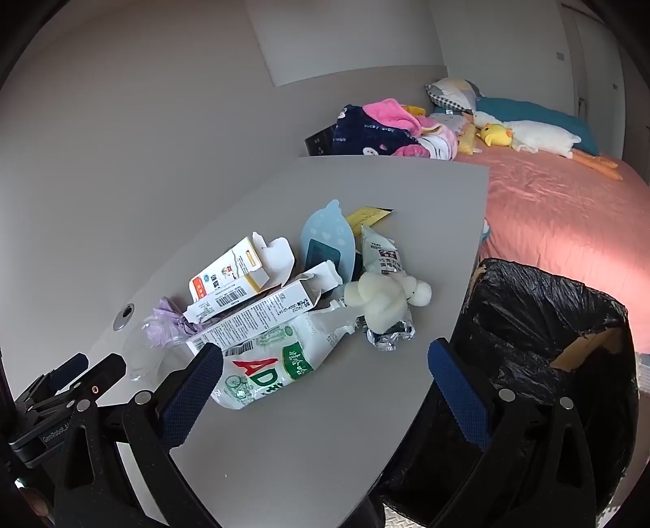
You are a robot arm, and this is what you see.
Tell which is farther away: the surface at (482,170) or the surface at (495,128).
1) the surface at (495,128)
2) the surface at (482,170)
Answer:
1
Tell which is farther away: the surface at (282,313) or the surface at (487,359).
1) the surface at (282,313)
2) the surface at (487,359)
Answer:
2
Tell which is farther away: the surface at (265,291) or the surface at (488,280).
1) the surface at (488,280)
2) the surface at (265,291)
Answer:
1
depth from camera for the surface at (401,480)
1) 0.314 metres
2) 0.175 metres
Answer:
2
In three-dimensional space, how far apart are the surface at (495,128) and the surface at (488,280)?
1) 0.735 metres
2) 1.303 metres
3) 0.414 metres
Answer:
2
